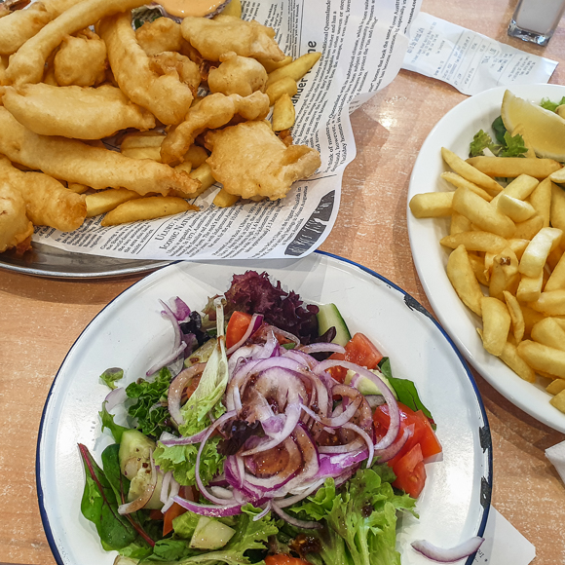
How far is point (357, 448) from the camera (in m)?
0.391
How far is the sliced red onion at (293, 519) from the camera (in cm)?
38.4
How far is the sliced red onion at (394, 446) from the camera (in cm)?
39.6
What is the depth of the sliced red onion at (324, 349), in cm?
43.0
